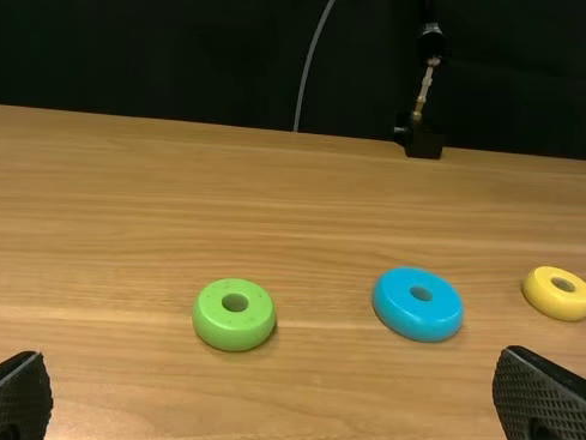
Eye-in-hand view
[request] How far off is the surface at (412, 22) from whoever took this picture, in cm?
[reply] 65.9 cm.
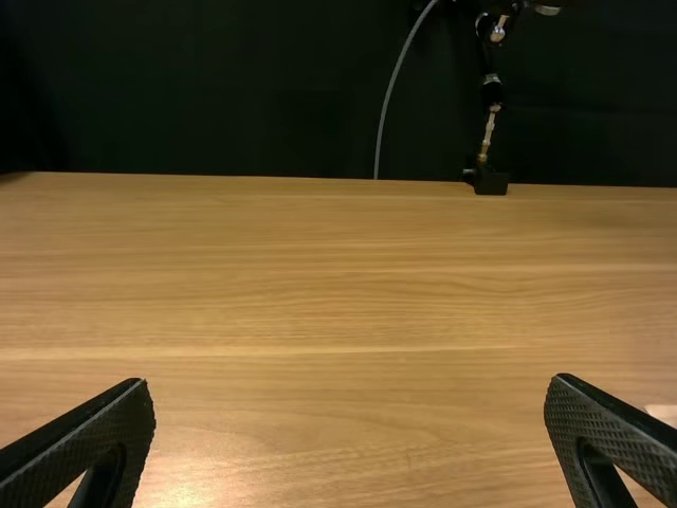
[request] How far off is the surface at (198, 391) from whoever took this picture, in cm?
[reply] 27.0 cm.
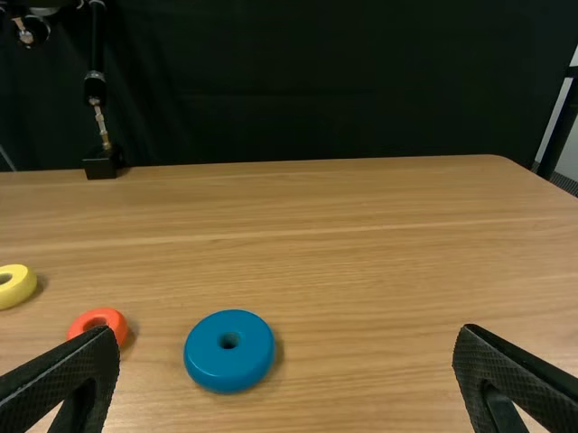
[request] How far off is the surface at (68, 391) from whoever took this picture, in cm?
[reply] 7.5 cm.
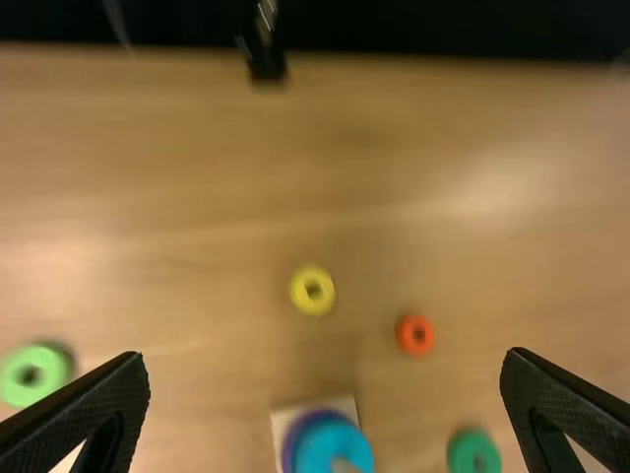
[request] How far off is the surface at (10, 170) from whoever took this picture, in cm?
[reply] 37.9 cm.
